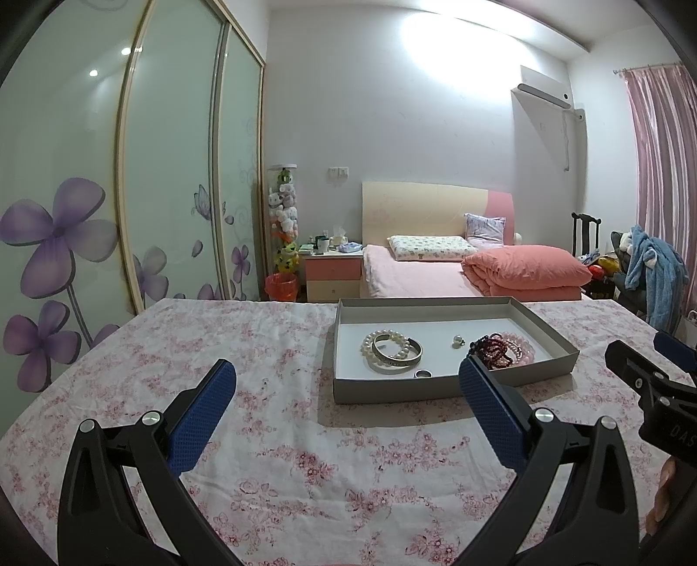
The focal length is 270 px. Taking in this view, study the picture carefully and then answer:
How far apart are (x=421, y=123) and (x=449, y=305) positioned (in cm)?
220.6

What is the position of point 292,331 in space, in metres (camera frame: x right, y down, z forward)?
(-0.085, 0.075, 0.398)

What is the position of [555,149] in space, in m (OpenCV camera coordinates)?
(2.295, -1.471, 2.022)

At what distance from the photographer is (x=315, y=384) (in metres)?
0.287

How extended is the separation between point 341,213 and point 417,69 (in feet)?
5.264

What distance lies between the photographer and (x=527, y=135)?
78.68 inches

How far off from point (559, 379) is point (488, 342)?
0.395 ft

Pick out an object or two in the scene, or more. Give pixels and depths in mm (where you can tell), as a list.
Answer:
- flowered tablecloth (279, 475): 171 mm
- ring (422, 373)
- small pearl earring (457, 341): 354 mm
- grey tray (453, 385)

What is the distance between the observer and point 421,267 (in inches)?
68.68

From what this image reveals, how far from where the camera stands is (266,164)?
83.91 inches

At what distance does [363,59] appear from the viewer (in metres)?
1.824

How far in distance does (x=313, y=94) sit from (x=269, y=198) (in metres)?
1.045

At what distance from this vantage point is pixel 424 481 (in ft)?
0.537

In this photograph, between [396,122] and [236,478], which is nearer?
[236,478]

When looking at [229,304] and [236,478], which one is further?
[229,304]

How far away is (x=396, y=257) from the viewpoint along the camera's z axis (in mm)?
1930

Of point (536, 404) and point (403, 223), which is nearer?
point (536, 404)

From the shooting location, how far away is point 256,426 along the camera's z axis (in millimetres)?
221
